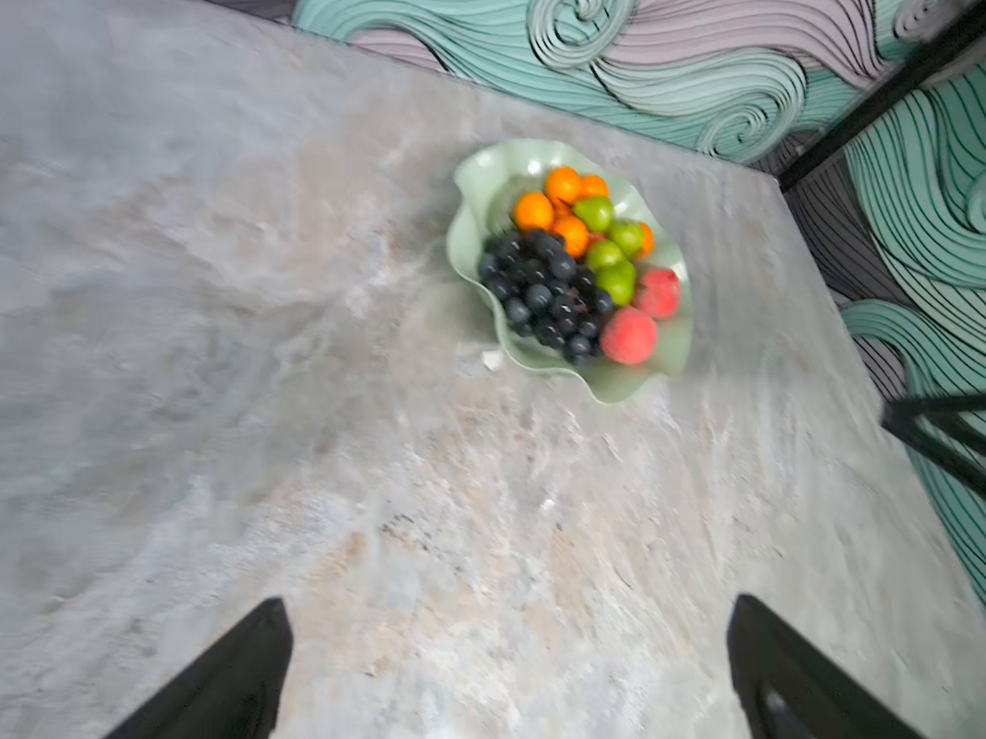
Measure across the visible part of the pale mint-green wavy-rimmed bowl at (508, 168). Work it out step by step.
Real size ≈ 21.7 cm
Opposite edges: (497, 144), (642, 384)
Size in pixels = √((642 − 497)² + (384 − 144)²) = 280 px
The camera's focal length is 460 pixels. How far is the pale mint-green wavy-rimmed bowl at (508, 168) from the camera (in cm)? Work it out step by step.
Distance = focal length × real size ÷ size in pixels = 460 × 21.7 ÷ 280 = 35.6 cm
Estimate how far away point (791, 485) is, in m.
0.457
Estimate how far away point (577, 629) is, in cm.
30.8
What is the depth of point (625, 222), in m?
0.390
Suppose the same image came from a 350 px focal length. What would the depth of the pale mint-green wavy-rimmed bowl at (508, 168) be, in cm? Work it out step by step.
Distance = focal length × real size ÷ size in pixels = 350 × 21.7 ÷ 280 = 27.1 cm
